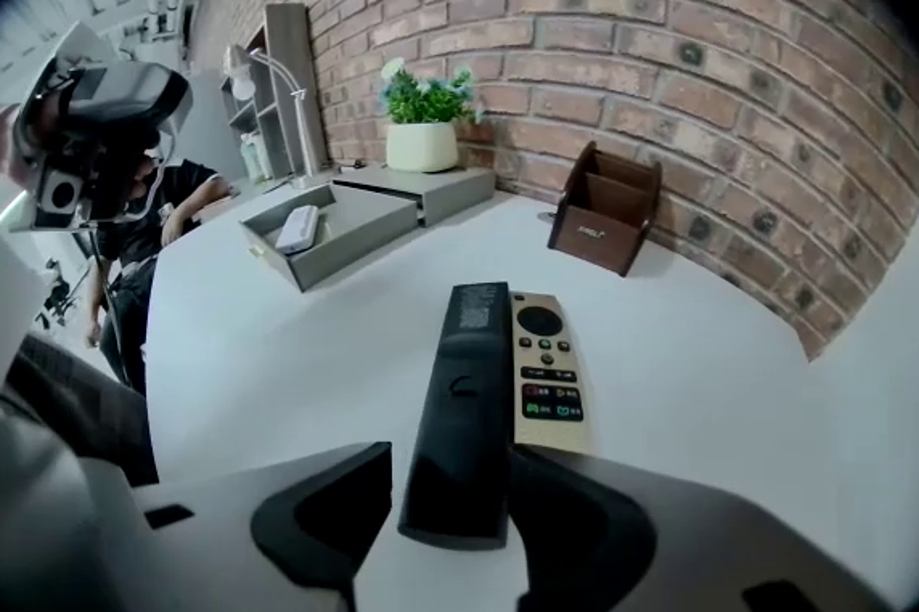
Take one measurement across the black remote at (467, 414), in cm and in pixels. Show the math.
Real span ≈ 4.4 cm
Edge pixels: (424, 411), (513, 418)
Apparent span = √((513 - 424)² + (418 - 411)²) = 89 px
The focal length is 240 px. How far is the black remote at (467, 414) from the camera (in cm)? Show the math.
Depth = focal length × real span / apparent span = 240 × 4.4 / 89 = 11.9 cm
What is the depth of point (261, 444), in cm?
12.9
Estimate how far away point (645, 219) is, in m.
0.199
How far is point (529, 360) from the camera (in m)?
0.146
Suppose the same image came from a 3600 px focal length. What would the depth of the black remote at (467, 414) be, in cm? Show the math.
Depth = focal length × real span / apparent span = 3600 × 4.4 / 89 = 178.0 cm
